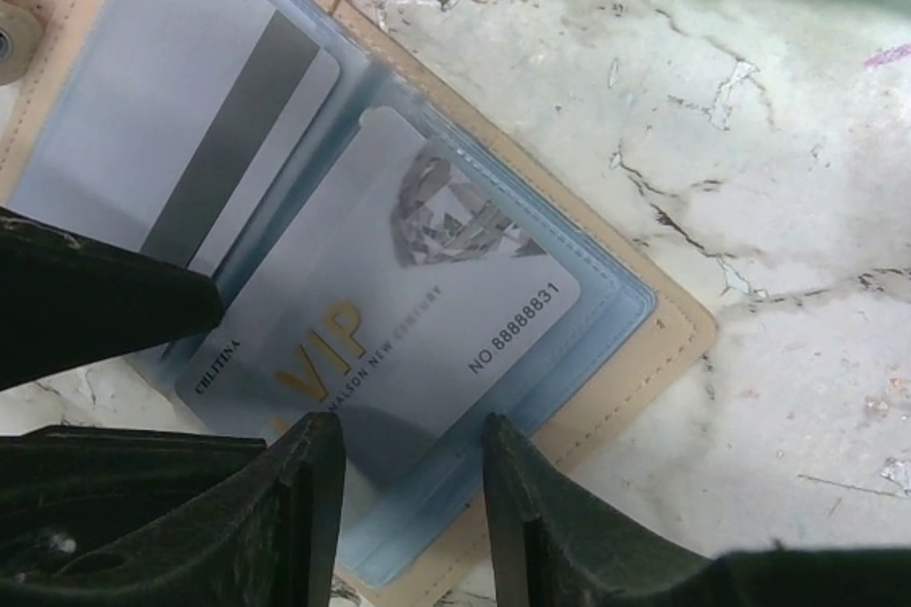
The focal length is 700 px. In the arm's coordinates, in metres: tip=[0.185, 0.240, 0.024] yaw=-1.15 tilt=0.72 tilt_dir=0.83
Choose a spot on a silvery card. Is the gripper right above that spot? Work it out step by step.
Silvery card: at (404, 292)
Where the gripper would land: (420, 420)
Gap right in the picture ≈ -0.003 m
Gap up in the picture ≈ 0.029 m
Picture right, in the arm's axes = (cos(yaw), sin(yaw)) = (cos(-1.15), sin(-1.15)) = (0.408, -0.913)
Picture up, in the arm's axes = (-sin(yaw), cos(yaw)) = (0.913, 0.408)
Move = gap right × picture right + gap up × picture up = -0.003 × (0.408, -0.913) + 0.029 × (0.913, 0.408) = (0.025, 0.015) m
Goal = tip + move = (0.185, 0.240) + (0.025, 0.015) = (0.210, 0.255) m
Distance to move = √(0.025² + 0.015²) = 0.029 m
Lined up (within 0.02 m)? 0.029 ≥ 0.02, so no
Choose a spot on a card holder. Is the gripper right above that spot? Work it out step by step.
Card holder: at (201, 39)
Where the gripper would land: (420, 420)
Gap right in the picture ≈ -0.051 m
Gap up in the picture ≈ 0.083 m
Picture right, in the arm's axes = (cos(yaw), sin(yaw)) = (cos(-1.15), sin(-1.15)) = (0.408, -0.913)
Picture up, in the arm's axes = (-sin(yaw), cos(yaw)) = (0.913, 0.408)
Move = gap right × picture right + gap up × picture up = -0.051 × (0.408, -0.913) + 0.083 × (0.913, 0.408) = (0.055, 0.080) m
Goal = tip + move = (0.185, 0.240) + (0.055, 0.080) = (0.240, 0.320) m
Distance to move = √(0.055² + 0.080²) = 0.097 m
Lined up (within 0.02 m)? 0.097 ≥ 0.02, so no
